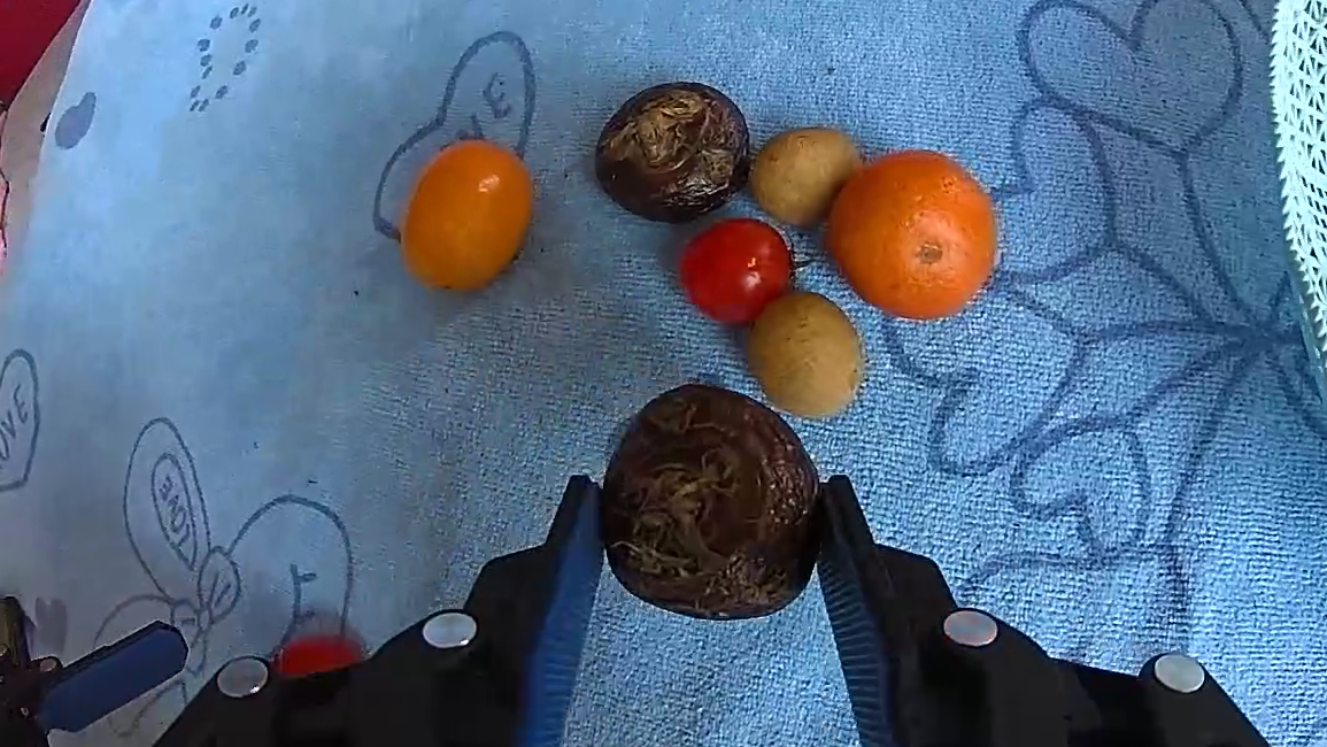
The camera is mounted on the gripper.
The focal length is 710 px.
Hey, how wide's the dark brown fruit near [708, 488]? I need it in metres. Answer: 0.036 metres
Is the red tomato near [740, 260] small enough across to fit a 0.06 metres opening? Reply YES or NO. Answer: YES
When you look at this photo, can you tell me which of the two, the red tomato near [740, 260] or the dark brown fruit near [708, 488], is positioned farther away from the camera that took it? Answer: the red tomato
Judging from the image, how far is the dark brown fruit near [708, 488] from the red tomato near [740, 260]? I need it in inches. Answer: 2.6 inches
